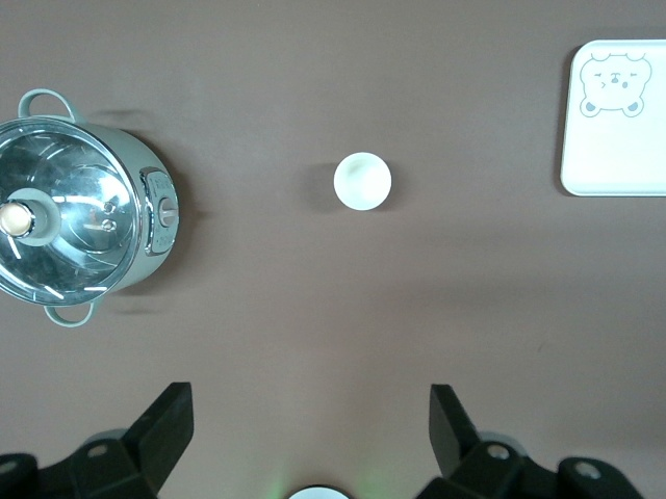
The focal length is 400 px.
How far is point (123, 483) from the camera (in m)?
0.090
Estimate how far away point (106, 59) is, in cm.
60.2
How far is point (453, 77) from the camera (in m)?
0.595
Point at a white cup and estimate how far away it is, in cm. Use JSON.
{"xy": [361, 181], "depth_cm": 56.7}
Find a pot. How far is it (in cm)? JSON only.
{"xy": [88, 202], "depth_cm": 56.4}
